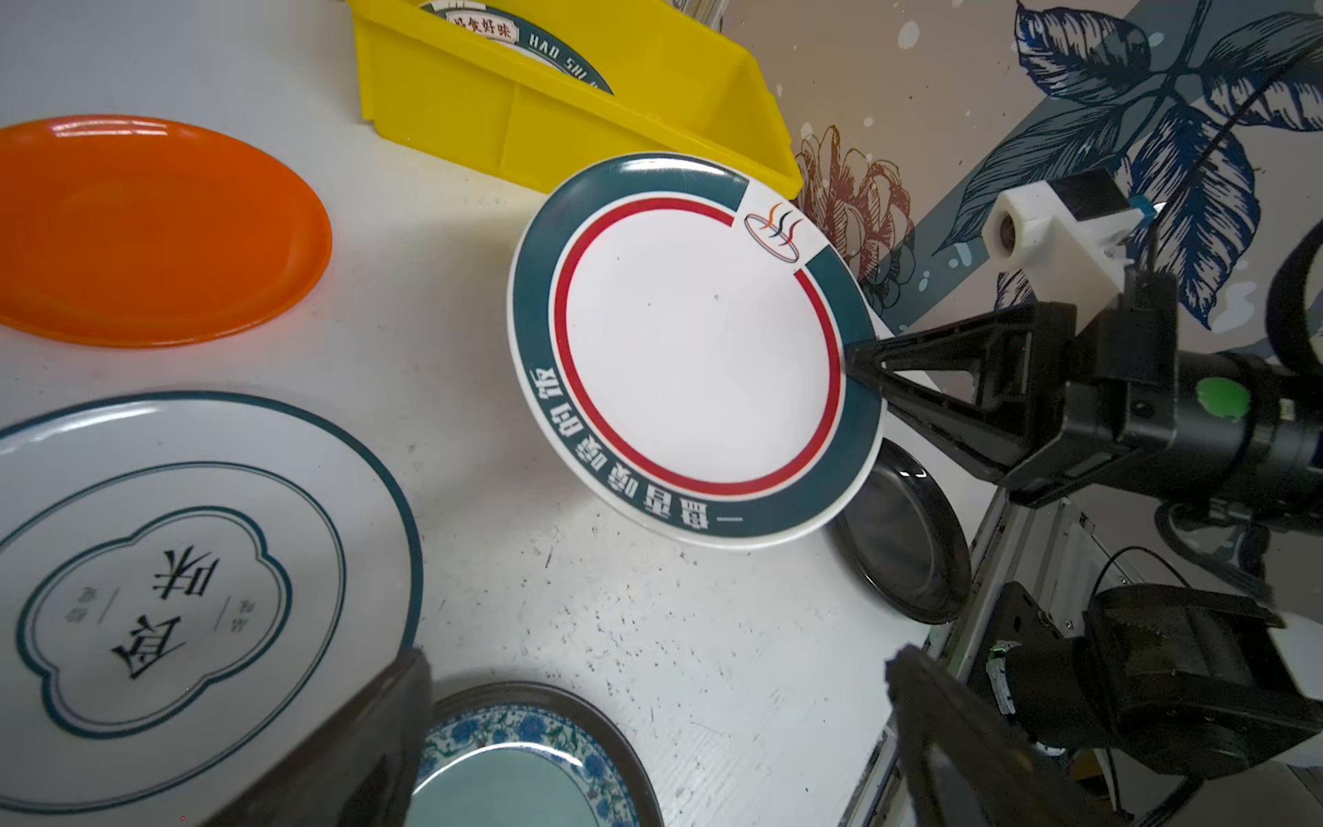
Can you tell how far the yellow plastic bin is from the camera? The yellow plastic bin is at a depth of 53.9 cm.
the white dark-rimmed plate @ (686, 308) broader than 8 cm Yes.
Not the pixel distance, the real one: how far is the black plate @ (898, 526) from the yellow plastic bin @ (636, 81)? The distance separating the black plate @ (898, 526) and the yellow plastic bin @ (636, 81) is roughly 52.5 cm.
